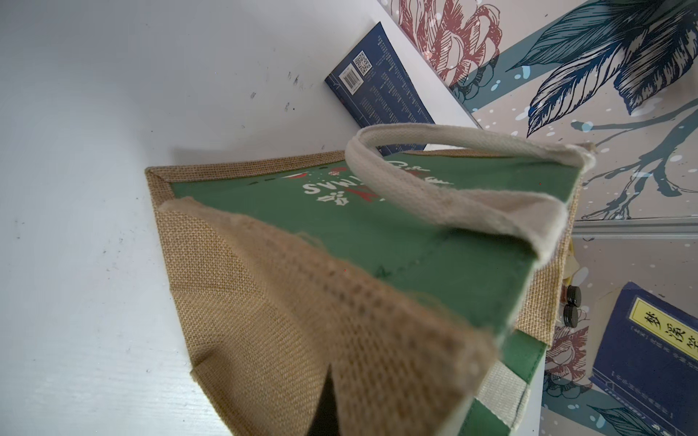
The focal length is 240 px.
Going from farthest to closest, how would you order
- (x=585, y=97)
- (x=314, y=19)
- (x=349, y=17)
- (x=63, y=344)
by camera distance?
(x=585, y=97) → (x=349, y=17) → (x=314, y=19) → (x=63, y=344)

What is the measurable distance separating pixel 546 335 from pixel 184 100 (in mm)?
415

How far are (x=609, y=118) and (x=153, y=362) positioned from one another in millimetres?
808

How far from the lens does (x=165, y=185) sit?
0.208 m

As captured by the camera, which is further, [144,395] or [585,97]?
[585,97]

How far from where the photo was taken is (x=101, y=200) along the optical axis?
20.5 centimetres

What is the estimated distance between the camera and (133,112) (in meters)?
0.220

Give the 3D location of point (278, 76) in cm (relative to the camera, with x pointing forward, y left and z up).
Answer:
(29.8, 8.4, 15.6)

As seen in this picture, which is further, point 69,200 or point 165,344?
point 165,344

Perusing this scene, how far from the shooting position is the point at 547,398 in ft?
2.286

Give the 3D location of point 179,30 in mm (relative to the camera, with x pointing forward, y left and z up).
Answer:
(244, 168, 171)

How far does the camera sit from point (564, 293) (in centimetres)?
54.0

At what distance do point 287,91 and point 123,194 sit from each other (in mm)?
197

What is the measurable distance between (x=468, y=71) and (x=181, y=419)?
0.657m

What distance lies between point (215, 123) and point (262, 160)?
0.057 meters

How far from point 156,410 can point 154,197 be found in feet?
0.579

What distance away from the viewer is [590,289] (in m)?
0.724

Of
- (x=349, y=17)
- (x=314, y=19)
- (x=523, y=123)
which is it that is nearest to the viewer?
(x=314, y=19)

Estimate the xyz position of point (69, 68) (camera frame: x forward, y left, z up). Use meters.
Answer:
(0.200, 0.228, 0.111)

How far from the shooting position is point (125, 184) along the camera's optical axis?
0.702 feet

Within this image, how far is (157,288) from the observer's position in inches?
8.73

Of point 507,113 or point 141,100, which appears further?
point 507,113

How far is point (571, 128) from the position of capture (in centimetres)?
53.3
